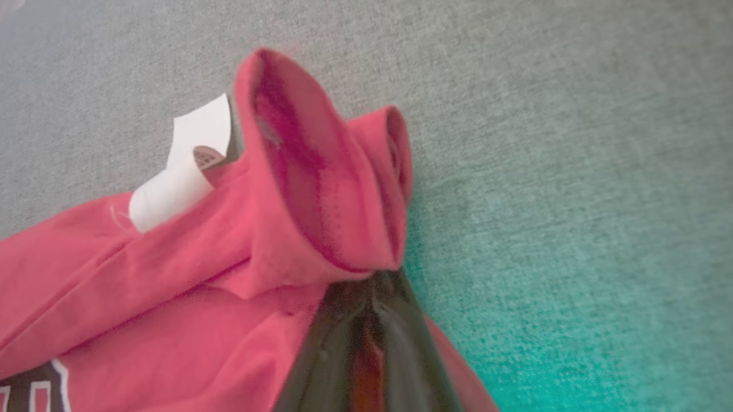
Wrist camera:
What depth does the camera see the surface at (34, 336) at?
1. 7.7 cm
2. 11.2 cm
2
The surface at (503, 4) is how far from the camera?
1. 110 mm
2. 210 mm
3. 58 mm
1
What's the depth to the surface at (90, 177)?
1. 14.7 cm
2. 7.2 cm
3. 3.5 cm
1
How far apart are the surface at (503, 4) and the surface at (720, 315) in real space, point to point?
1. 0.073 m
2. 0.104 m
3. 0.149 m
2
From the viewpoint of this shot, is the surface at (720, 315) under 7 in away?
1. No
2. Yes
2
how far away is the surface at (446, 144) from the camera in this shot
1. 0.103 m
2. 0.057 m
1
